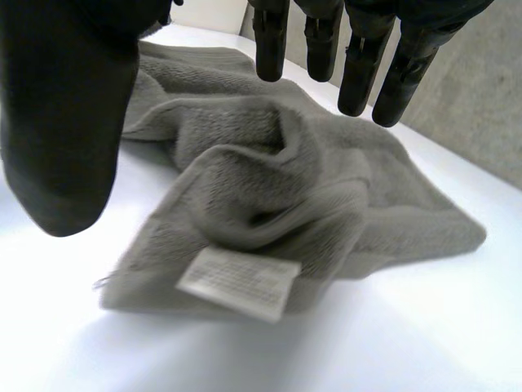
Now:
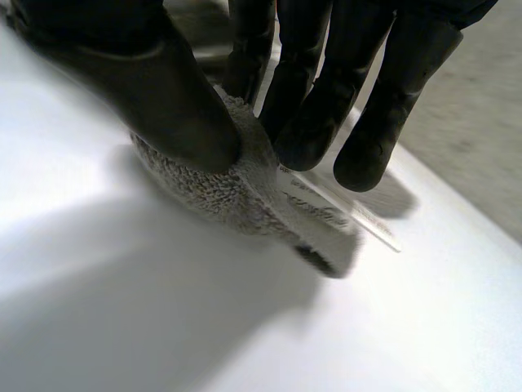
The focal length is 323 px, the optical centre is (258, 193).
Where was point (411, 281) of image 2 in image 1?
[496, 324]
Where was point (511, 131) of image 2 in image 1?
out of view
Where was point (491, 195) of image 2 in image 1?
out of view
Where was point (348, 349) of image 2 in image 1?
out of view
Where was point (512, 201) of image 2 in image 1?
out of view
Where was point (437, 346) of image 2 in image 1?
out of view
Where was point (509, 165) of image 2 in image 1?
out of view
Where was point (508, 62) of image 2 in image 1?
out of view
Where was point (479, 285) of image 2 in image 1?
out of view
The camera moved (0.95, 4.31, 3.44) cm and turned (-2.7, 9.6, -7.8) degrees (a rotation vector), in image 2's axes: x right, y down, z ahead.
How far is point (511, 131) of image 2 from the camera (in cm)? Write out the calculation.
Same point in image 1: out of view, so can't triangulate
Estimated depth: about 56.2 cm
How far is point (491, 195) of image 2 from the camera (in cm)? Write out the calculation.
Same point in image 1: out of view, so can't triangulate
Estimated depth: about 59.5 cm
